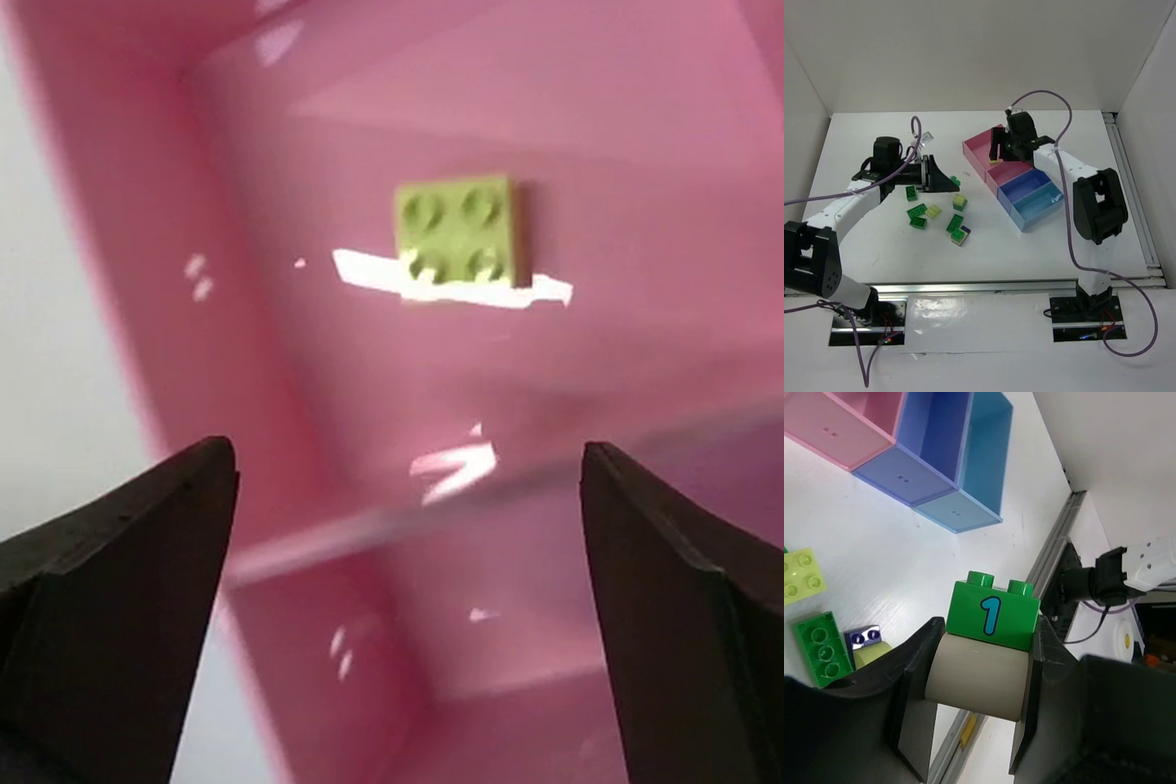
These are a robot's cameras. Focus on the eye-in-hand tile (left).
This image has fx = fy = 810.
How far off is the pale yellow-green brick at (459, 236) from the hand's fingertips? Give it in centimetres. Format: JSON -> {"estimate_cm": 8.2}
